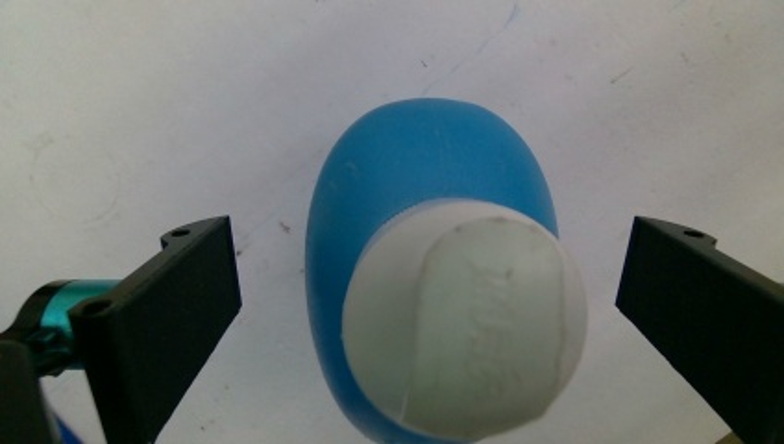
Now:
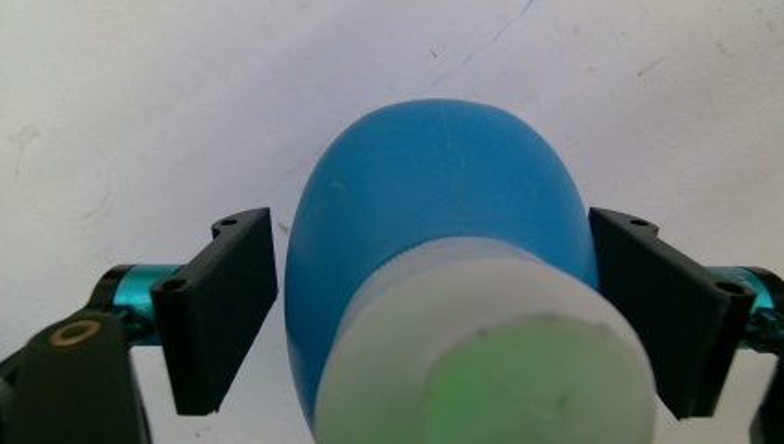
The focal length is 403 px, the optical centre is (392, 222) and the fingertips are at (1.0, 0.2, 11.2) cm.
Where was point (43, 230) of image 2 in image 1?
[55, 232]
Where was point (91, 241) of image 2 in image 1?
[101, 242]
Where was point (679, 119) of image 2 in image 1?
[650, 122]
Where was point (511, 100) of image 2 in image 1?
[495, 106]
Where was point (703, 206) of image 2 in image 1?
[675, 202]
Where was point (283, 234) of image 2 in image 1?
[284, 232]
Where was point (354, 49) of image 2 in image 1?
[349, 59]
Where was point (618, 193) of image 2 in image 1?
[597, 191]
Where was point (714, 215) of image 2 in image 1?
[686, 211]
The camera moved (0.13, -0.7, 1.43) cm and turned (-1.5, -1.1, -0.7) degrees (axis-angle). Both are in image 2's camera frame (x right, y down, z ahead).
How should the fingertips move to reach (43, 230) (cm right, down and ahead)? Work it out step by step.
In image 1: (55, 232)
Lens distortion: small
Without the rotation = (55, 232) rotated by (1.5, 1.1, 0.7) degrees = (68, 217)
Shift in x = 68 - 43 = 25 px
Pixels from centre = 68 - 392 = -324 px
Depth = (focal length * move right - pixels from centre * move ahead) / shift = (403 * 0.13 - (-324) * 1.43) / 25 = (52.39 - (-463.32)) / 25 = 515.71 / 25 = 20.6 cm
Right of the camera: about -18.1 cm
Down from the camera: about 0.4 cm
Offset = (right, down, depth) - fingertips = (-18.1, 0.4, 20.6) - (1.0, 0.2, 11.2) = (-19.1, 0.2, 9.4) cm
Between the fingers? no
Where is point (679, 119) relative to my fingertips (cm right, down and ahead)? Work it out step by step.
In image 1: (650, 122)
Lens distortion: small
Without the rotation = (650, 122) rotated by (1.5, 1.1, 0.7) degrees = (664, 113)
Shift in x = 664 - 679 = -15 px
Pixels from centre = 664 - 392 = 272 px
Depth = (focal length * move right - pixels from centre * move ahead) / shift = (403 * 0.13 - 272 * 1.43) / (-15) = (52.39 - 388.96) / (-15) = -336.57 / (-15) = 22.4 cm
Right of the camera: about 16.1 cm
Down from the camera: about -5.8 cm
Offset = (right, down, depth) - fingertips = (16.1, -5.8, 22.4) - (1.0, 0.2, 11.2) = (15.1, -6.0, 11.2) cm
Between the fingers? no
